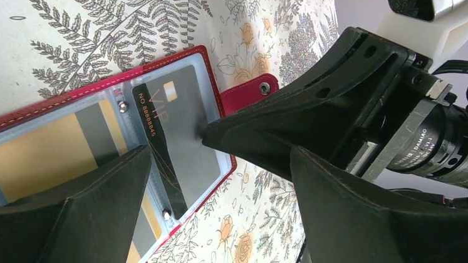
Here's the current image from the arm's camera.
Q: Is the grey card seen at x=186, y=119 within 0.01 m of the gripper's line of approach?
(a) Yes
(b) No
A: b
